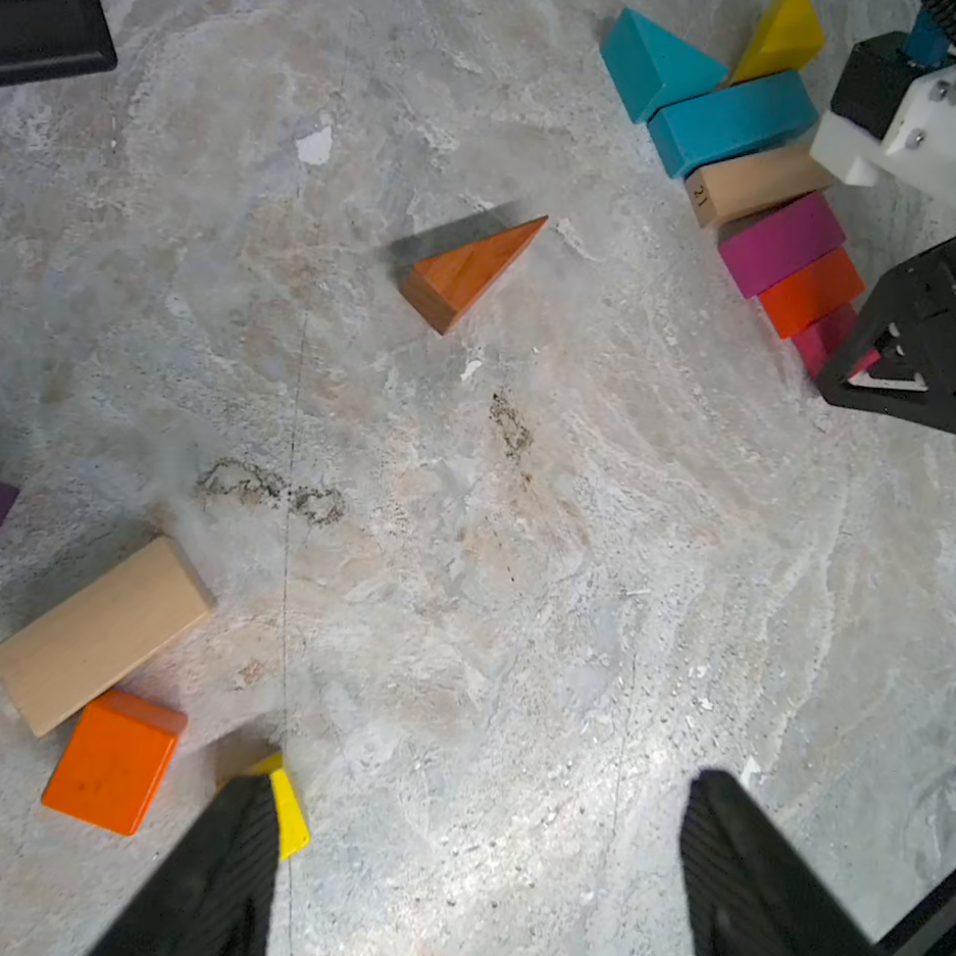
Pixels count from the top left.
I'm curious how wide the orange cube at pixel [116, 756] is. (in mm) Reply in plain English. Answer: About 29 millimetres, judging by the image.
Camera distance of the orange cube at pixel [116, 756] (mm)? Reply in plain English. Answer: It's 209 millimetres away.
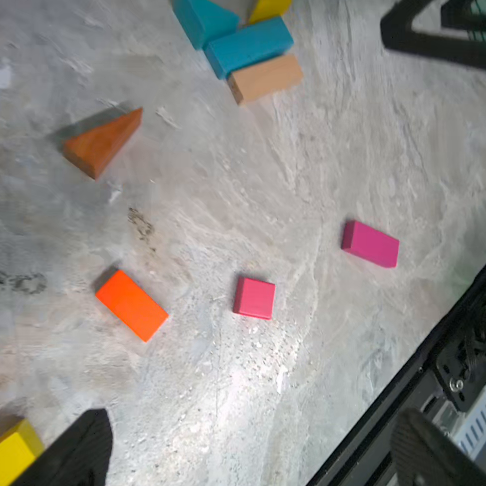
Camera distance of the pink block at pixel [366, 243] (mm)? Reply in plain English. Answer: It's 337 millimetres away.
